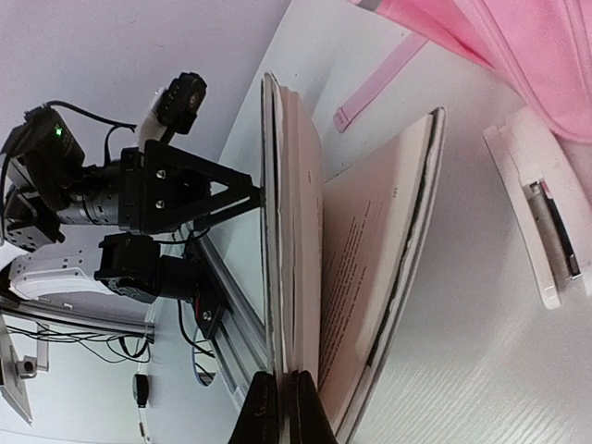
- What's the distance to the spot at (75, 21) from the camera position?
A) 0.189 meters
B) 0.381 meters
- B)
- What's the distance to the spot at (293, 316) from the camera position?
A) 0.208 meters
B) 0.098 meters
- B)
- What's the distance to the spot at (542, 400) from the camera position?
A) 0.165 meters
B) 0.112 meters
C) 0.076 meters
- B)
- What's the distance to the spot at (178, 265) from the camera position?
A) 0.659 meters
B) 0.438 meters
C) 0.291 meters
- B)
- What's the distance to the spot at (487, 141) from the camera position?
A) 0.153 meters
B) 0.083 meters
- A)
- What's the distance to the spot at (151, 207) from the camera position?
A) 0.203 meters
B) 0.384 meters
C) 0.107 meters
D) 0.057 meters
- A)
